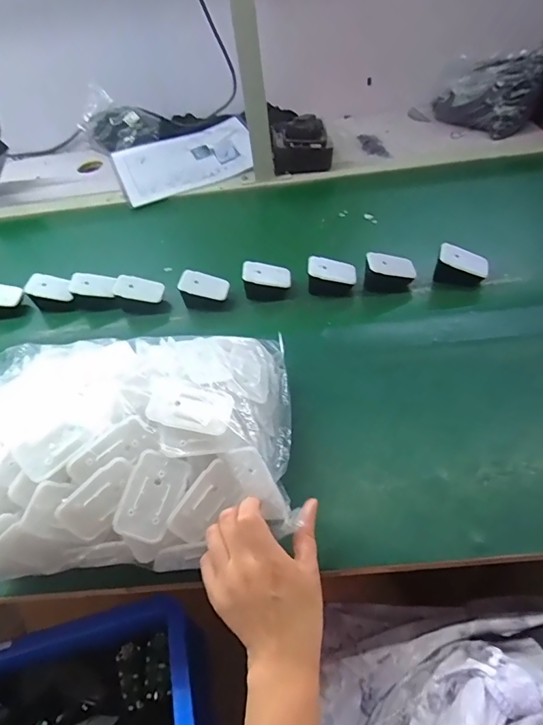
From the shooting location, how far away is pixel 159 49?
817 mm

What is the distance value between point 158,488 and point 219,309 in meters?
0.33

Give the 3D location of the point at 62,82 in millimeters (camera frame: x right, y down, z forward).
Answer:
(-441, -591, 901)

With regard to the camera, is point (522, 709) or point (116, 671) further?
point (116, 671)

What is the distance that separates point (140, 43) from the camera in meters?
0.82

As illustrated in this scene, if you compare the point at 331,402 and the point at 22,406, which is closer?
the point at 22,406

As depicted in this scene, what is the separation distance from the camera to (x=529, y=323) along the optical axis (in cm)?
52.5

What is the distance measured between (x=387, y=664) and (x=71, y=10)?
3.716 feet

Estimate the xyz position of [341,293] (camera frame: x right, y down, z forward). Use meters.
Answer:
(0.099, -0.097, 0.604)

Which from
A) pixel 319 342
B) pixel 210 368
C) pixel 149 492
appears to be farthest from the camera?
pixel 319 342

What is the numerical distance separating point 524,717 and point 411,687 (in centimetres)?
17.9

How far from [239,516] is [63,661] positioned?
348 mm

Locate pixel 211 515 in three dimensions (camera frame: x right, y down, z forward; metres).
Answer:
(-0.052, 0.130, 0.365)

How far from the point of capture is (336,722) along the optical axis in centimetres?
41.0

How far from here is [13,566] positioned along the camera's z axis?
0.36 meters

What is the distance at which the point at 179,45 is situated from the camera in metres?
0.79

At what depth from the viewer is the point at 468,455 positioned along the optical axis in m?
0.46

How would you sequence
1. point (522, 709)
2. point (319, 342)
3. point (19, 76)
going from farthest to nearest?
point (19, 76) > point (319, 342) > point (522, 709)

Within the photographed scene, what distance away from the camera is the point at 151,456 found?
0.35 m

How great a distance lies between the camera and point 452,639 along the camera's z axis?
0.41 m

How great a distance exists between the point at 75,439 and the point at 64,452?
0.042 ft

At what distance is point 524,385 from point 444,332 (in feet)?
0.36

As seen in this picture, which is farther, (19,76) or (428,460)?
(19,76)
